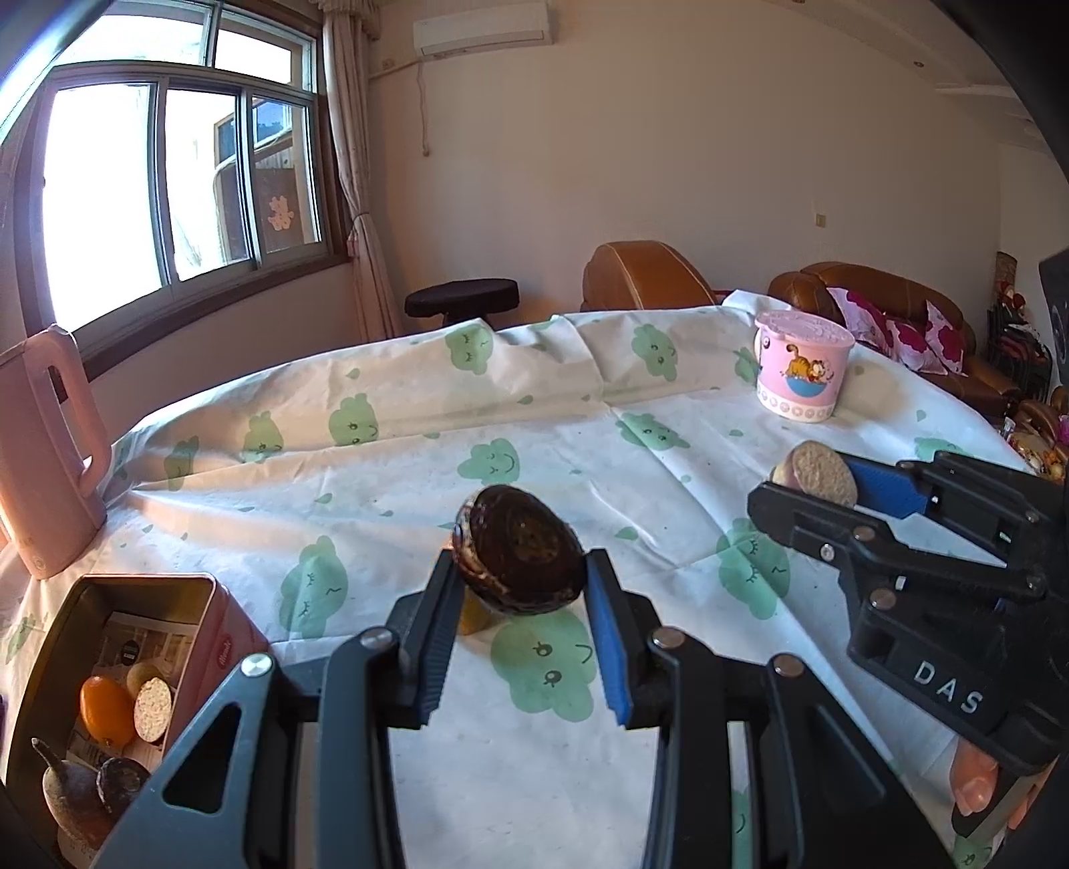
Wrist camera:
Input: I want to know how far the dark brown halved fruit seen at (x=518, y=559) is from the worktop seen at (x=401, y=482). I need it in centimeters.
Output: The worktop seen at (x=401, y=482) lies at a distance from the dark brown halved fruit seen at (x=518, y=559) of about 19.5 centimeters.
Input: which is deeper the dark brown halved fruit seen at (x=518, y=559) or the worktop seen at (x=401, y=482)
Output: From the camera's viewpoint, the farther of the dark brown halved fruit seen at (x=518, y=559) and the worktop seen at (x=401, y=482) is the worktop.
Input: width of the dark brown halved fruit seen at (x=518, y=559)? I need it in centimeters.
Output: In reality, the dark brown halved fruit seen at (x=518, y=559) is 4.0 centimeters wide.
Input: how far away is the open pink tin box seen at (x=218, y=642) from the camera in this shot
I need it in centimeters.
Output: From the viewpoint of this photo, the open pink tin box seen at (x=218, y=642) is 12.6 centimeters away.
